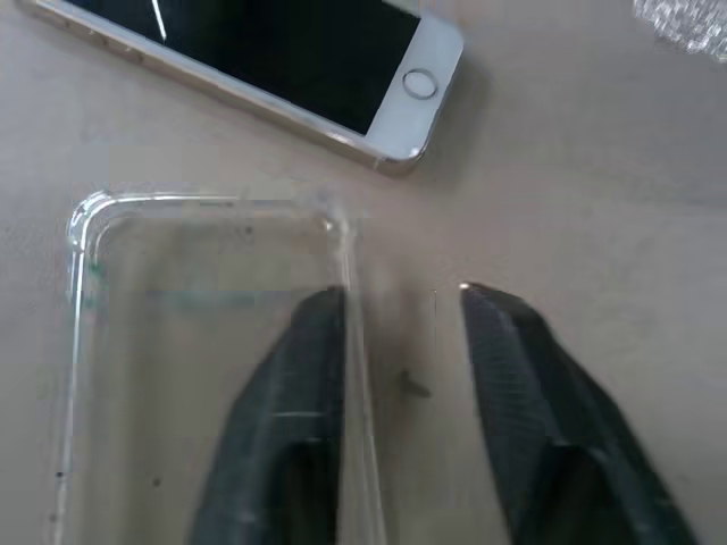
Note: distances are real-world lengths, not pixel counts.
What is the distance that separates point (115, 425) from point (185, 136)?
7.3 cm

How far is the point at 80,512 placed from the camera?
8.6cm

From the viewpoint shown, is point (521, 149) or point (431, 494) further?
point (521, 149)

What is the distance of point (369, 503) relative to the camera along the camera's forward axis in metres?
0.09

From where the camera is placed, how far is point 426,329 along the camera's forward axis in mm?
108

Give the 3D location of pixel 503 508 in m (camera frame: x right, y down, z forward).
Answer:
(0.025, 0.042, 0.079)

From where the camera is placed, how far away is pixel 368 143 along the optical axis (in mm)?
119

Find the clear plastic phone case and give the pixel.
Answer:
[205,342]

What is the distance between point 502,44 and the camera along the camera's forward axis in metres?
0.14

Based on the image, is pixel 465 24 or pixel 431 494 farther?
pixel 465 24

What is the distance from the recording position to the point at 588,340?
114mm

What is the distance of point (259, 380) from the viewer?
0.08 m

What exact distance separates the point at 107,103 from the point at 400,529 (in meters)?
0.13

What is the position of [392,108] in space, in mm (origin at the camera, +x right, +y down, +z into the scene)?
(8, -46, 124)

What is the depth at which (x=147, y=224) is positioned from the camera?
0.11 meters

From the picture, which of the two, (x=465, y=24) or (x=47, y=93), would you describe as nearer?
(x=47, y=93)

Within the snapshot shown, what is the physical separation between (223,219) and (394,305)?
0.157ft

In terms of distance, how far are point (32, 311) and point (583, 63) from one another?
17.6 cm
